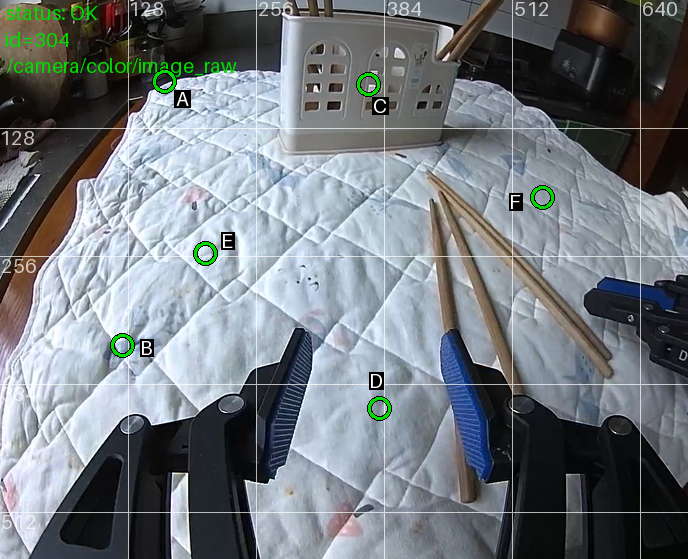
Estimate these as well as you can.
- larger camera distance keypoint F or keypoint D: keypoint F
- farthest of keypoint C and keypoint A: keypoint A
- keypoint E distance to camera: 23.4 centimetres
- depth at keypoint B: 17.7 centimetres
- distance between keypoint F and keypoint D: 29.0 centimetres
